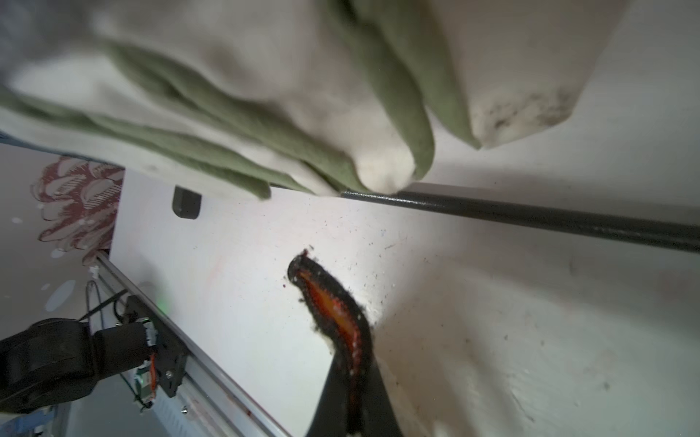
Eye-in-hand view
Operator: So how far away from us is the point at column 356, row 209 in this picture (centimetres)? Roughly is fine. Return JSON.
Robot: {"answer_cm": 23}
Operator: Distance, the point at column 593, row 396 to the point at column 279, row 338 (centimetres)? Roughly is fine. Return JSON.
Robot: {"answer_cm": 26}
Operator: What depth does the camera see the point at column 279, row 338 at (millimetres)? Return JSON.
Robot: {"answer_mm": 269}
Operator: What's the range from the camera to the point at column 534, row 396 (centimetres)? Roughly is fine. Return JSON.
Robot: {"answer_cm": 16}
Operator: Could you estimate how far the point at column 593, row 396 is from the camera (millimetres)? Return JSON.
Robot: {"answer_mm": 144}
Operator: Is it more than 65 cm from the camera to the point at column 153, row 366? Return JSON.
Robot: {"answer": false}
